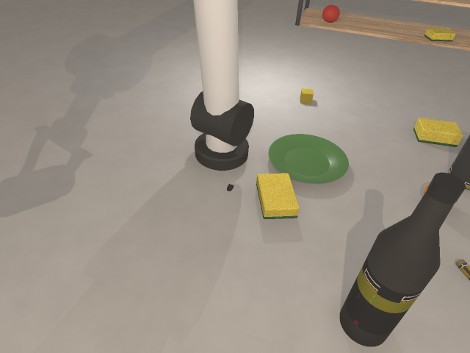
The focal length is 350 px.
Q: The sponge located at (438, 132) is how far from the camera?
1. 149.5 centimetres
2. 56.8 centimetres
3. 92.1 centimetres
A: 3. 92.1 centimetres
Q: Pick the nearer of the bottle located at (399, 266) and the surface at (449, 48).
1. the bottle located at (399, 266)
2. the surface at (449, 48)
A: 1. the bottle located at (399, 266)
Q: How far apart are the bottle located at (399, 266) and the plate located at (308, 158) in real space, point to point?
1. 48.2 centimetres
2. 23.2 centimetres
3. 69.5 centimetres
4. 33.4 centimetres
A: 1. 48.2 centimetres
Q: At what distance from the camera does the plate located at (308, 158) appear?
1. 830.1 centimetres
2. 86.3 centimetres
3. 183.5 centimetres
4. 390.3 centimetres
A: 2. 86.3 centimetres
Q: Can you tell if the surface at (399, 268) is more than 32 centimetres away from the camera?
1. Yes
2. No
A: 1. Yes
